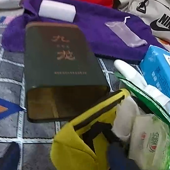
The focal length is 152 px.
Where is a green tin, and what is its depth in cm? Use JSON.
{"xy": [62, 72], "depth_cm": 13.4}
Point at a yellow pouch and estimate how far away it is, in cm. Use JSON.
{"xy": [82, 146], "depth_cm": 10.5}
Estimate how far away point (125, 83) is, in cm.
15.9
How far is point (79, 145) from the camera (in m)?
0.105
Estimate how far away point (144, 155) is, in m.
0.116
